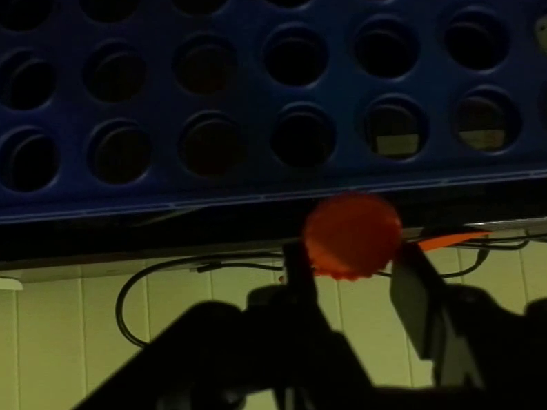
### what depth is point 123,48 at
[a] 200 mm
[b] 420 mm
[a] 200 mm

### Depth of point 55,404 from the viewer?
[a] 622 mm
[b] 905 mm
[a] 622 mm

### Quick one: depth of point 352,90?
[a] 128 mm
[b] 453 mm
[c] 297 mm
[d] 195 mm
[d] 195 mm

